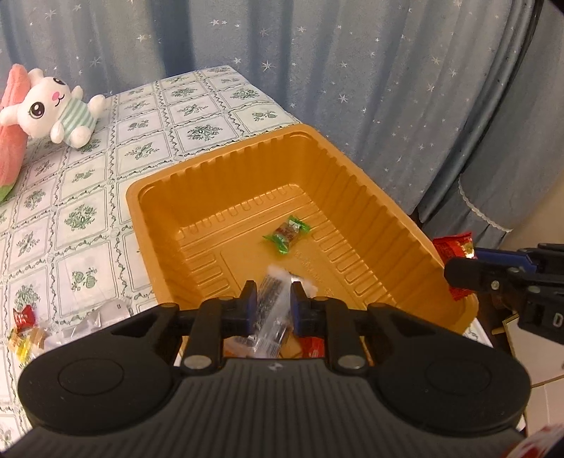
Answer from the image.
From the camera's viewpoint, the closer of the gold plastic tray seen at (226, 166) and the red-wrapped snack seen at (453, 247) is the red-wrapped snack.
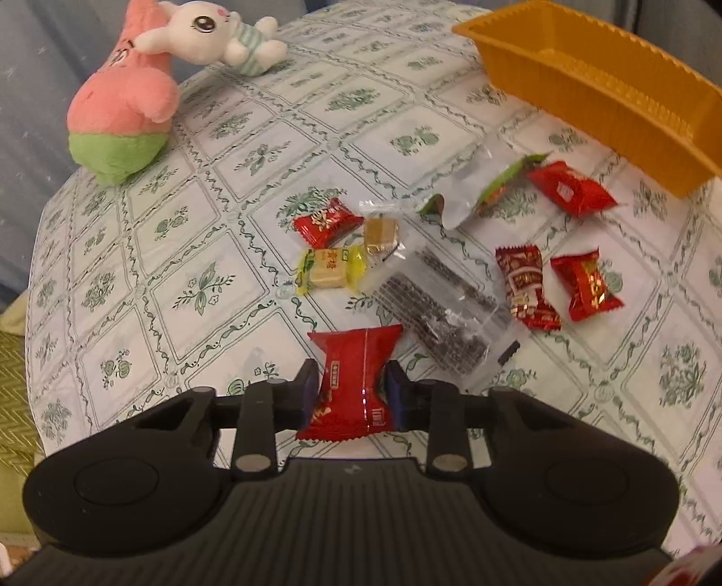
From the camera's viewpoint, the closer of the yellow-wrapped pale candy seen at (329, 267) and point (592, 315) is point (592, 315).
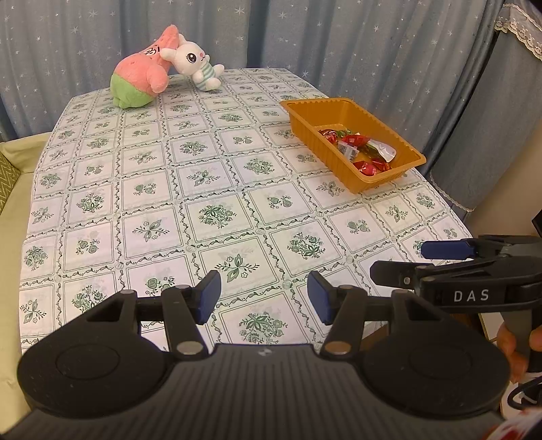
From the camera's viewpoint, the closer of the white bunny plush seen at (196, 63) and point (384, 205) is point (384, 205).
